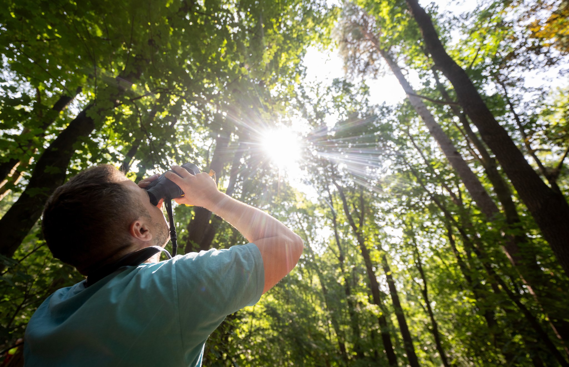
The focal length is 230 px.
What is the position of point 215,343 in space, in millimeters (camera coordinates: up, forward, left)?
(-2530, 3615, 1090)

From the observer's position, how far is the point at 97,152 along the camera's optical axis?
3.09 meters

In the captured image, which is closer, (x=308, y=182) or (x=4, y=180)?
(x=4, y=180)

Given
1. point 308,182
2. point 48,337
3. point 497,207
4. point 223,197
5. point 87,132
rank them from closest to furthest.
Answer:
point 48,337
point 223,197
point 87,132
point 497,207
point 308,182

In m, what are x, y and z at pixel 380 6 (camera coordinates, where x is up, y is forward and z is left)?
(6.02, 7.77, -3.26)

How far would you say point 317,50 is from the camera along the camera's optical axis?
7.66 m

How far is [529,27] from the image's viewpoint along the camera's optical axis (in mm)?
4785

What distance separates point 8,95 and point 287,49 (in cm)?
509

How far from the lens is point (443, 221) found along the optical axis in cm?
581

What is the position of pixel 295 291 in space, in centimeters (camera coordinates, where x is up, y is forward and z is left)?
(-408, 862, -40)

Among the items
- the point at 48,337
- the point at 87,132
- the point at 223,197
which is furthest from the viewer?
the point at 87,132

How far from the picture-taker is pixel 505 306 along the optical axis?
367 centimetres

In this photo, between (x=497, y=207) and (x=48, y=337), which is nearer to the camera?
(x=48, y=337)

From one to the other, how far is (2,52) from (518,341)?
8.93 metres

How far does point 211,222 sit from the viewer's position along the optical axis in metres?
5.38

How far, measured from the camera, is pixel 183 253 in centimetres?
476

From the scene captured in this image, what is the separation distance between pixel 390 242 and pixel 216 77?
9301 mm

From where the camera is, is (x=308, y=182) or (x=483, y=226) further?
(x=308, y=182)

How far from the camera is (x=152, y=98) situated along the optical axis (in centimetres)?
470

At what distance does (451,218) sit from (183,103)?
569 cm

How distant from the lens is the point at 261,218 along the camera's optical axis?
3.62 ft

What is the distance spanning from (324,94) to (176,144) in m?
8.32

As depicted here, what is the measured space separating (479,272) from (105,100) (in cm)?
645
